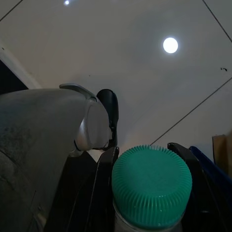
the green ribbed cap at pixel column 150, row 183 camera depth	2.6 inches
the green ribbed cap at pixel column 150, row 183 span across	1.1 inches
